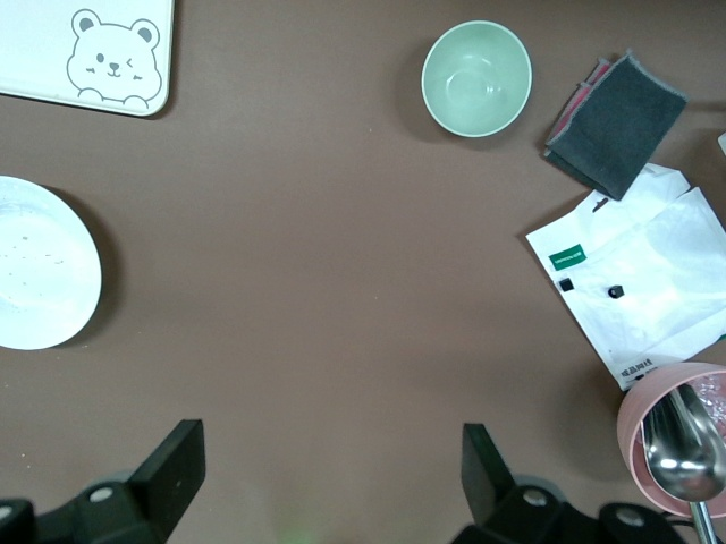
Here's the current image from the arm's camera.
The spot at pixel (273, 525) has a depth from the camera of 66.5 cm.
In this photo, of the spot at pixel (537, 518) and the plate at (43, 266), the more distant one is the plate at (43, 266).
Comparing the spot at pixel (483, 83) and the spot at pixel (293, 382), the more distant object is the spot at pixel (293, 382).
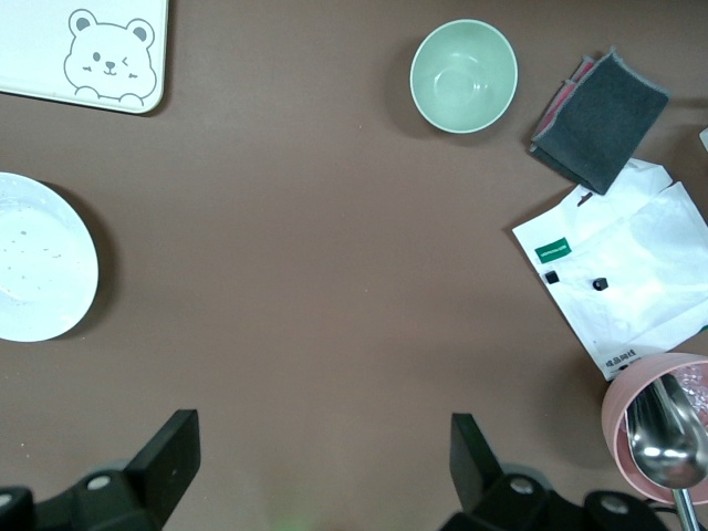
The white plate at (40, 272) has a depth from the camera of 58.5 cm.
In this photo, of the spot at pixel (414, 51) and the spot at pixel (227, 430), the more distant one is the spot at pixel (227, 430).
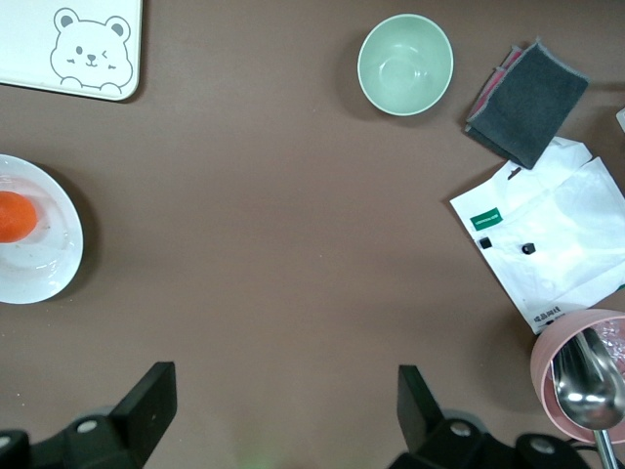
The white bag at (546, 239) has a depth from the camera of 56.9 cm.
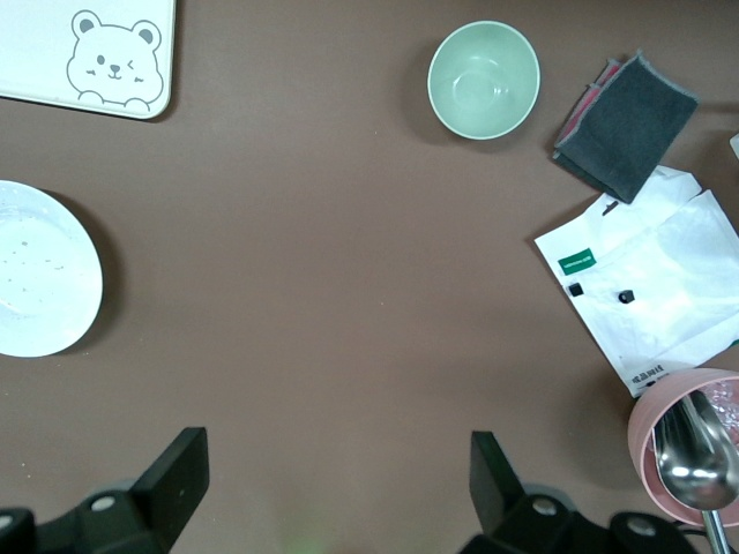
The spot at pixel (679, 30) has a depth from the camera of 51.5 cm.
